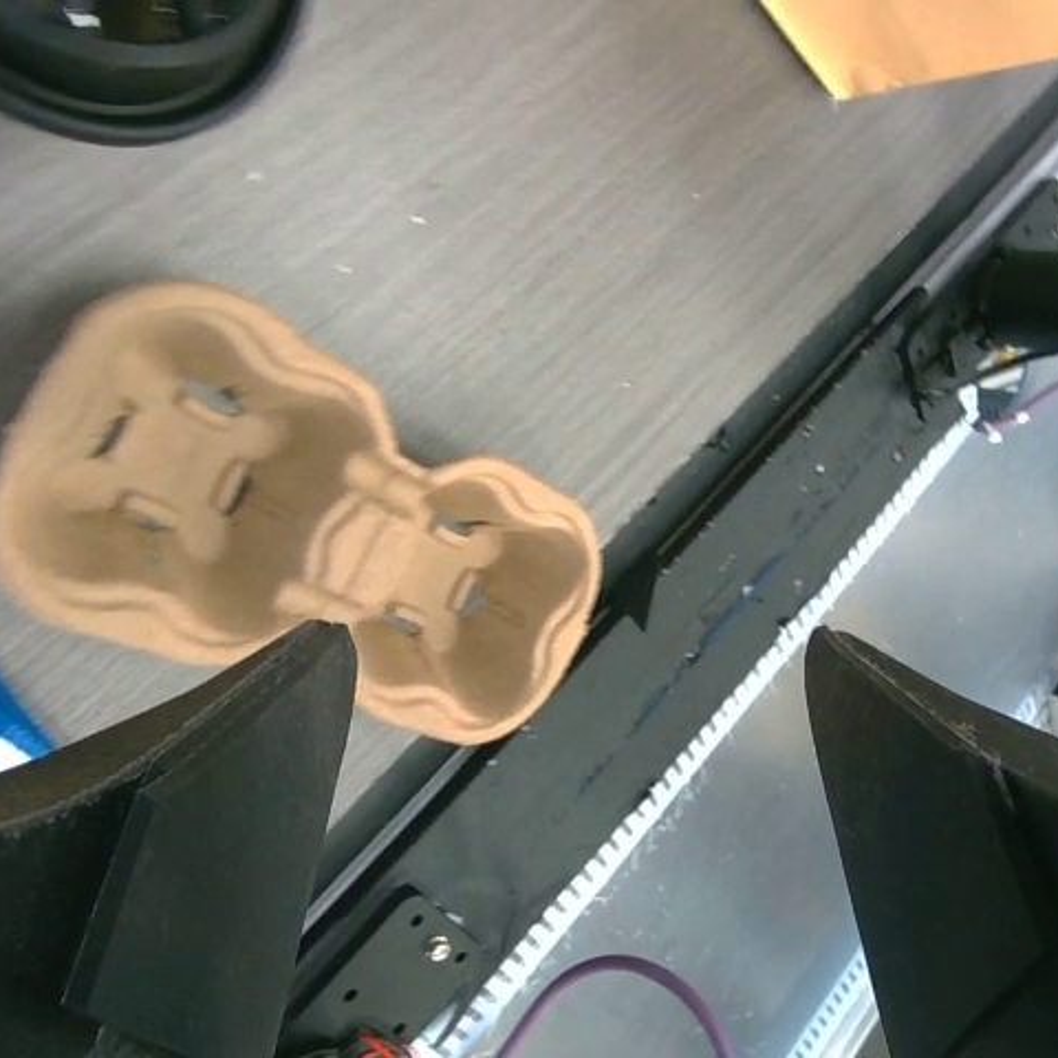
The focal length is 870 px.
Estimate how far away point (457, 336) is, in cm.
33.9
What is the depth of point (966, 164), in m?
0.536
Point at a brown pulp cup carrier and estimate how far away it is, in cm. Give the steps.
Pixel: (206, 490)
Opposite edges: (19, 421), (596, 592)
Size in pixels = sqrt((596 - 19)**2 + (592 - 421)**2) = 602 px
True size ~ 21.0 cm
Distance = focal length * true size / size in pixels = 870 * 21.0 / 602 = 30.3 cm
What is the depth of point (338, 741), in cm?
14.0
